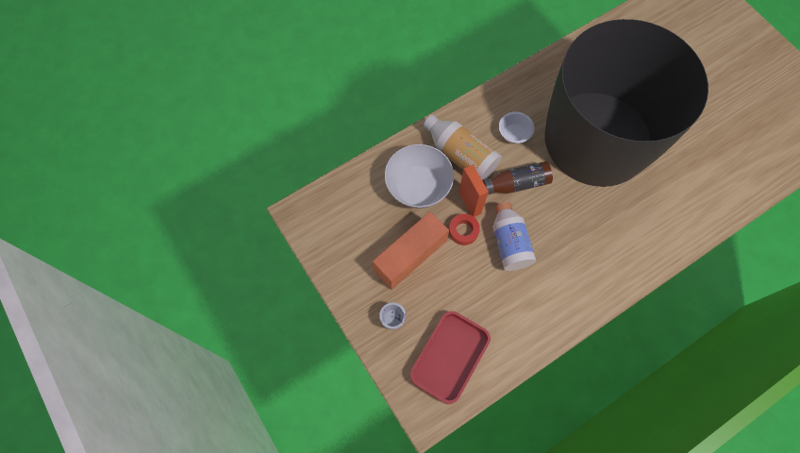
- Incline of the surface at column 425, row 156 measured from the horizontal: 65 deg
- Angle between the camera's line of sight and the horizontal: 69 deg
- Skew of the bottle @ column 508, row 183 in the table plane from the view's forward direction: 76 deg
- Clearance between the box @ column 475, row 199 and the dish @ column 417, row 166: 1.4 centimeters
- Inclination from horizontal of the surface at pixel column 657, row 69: 86 deg
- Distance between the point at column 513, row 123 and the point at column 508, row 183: 15.6 centimeters
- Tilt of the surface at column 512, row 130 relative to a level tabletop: 1 deg
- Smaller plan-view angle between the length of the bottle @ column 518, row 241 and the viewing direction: 11 deg
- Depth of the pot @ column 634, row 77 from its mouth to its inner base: 20.5 centimeters
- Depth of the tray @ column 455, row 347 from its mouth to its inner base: 2.0 centimeters
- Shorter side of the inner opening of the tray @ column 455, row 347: 8.4 centimeters
